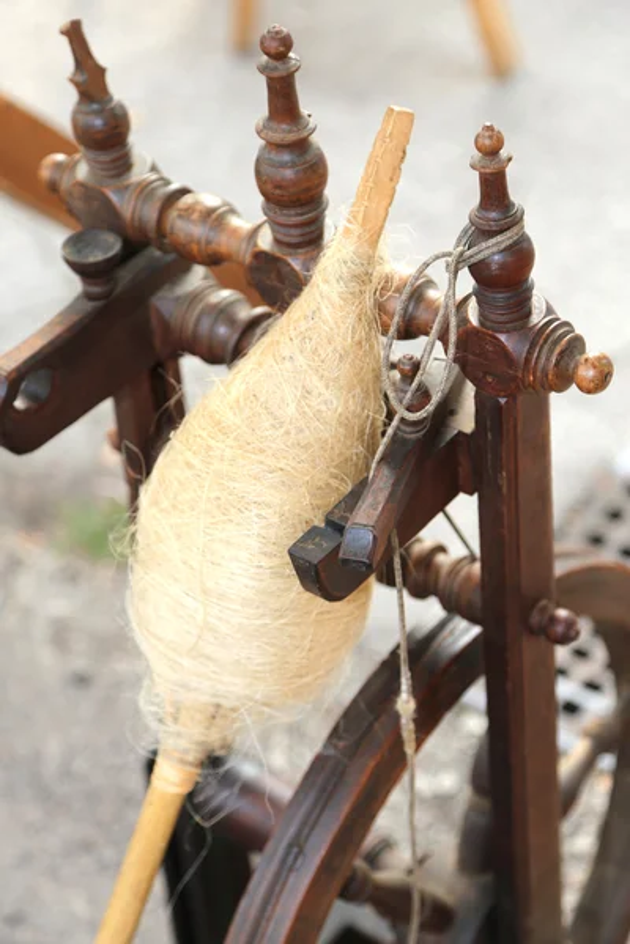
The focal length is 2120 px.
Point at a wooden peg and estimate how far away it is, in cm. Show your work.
Location: (96, 112)
Edge pixels: (73, 21), (115, 180)
Size in the image = √((115 - 73)² + (180 - 21)²) = 164 px
Physical size ≈ 9.4 cm
Distance = focal length · physical size / size in the image = 2120 · 9.4 / 164 = 121.5 cm
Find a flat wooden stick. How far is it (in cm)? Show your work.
Location: (378, 180)
Edge pixels: (358, 244), (402, 109)
Size in the image = √((402 - 358)² + (244 - 109)²) = 142 px
Physical size ≈ 7.3 cm
Distance = focal length · physical size / size in the image = 2120 · 7.3 / 142 = 109.0 cm
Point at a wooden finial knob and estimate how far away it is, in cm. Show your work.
Location: (289, 153)
Edge pixels: (274, 25), (300, 252)
Size in the image = √((300 - 274)² + (252 - 25)²) = 228 px
Physical size ≈ 11.9 cm
Distance = focal length · physical size / size in the image = 2120 · 11.9 / 228 = 110.6 cm
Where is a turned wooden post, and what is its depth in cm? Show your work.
Location: (515, 586)
Edge pixels: (490, 126), (534, 938)
Size in the image = √((534 - 490)² + (938 - 126)²) = 813 px
Physical size ≈ 47.4 cm
Distance = focal length · physical size / size in the image = 2120 · 47.4 / 813 = 123.6 cm
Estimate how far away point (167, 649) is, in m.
1.201
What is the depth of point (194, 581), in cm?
116.7
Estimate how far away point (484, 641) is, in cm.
125.8
